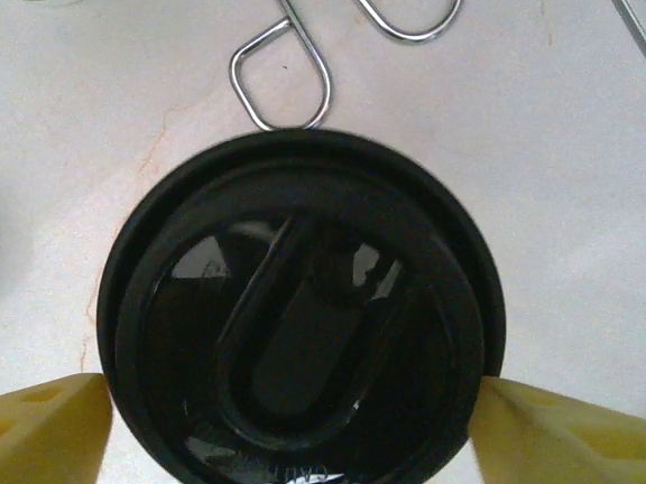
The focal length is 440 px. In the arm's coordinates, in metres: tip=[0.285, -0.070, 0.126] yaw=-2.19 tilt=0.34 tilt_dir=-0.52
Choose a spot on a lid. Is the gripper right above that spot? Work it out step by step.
Lid: pixel (304, 318)
Spot straight below the gripper: (291, 397)
Offset right in the picture ≈ 0.002 m
Offset up in the picture ≈ 0.020 m
Picture right, in the arm's axes = (cos(yaw), sin(yaw)) = (cos(-2.19), sin(-2.19)) = (-0.580, -0.814)
Picture up, in the arm's axes = (-sin(yaw), cos(yaw)) = (0.814, -0.580)
Move = offset right * picture right + offset up * picture up = 0.002 * (-0.580, -0.814) + 0.020 * (0.814, -0.580) = (0.015, -0.013) m
Goal = tip + move = (0.285, -0.070) + (0.015, -0.013) = (0.300, -0.083) m
Length of the move = sqrt(0.015^2 + (-0.013)^2) = 0.01985 m
Lined up (within 0.02 m)? 0.01985 < 0.02, so yes
